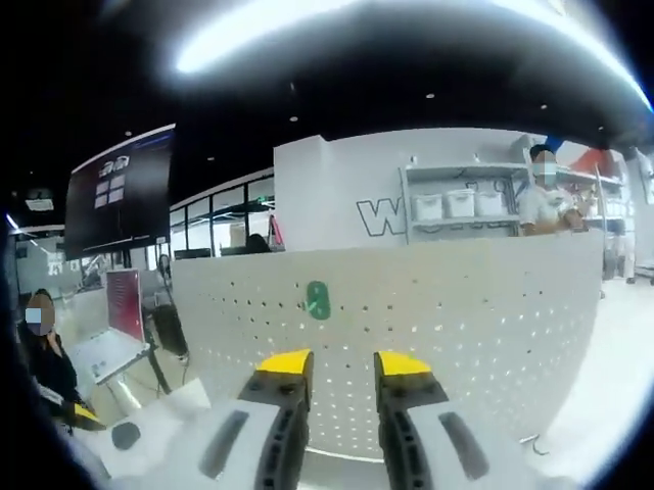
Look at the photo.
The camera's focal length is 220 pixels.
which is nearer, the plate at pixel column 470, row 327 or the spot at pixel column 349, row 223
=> plate at pixel column 470, row 327
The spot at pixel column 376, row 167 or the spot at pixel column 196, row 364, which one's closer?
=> spot at pixel column 196, row 364
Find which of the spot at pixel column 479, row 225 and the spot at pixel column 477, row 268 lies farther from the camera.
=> spot at pixel column 479, row 225
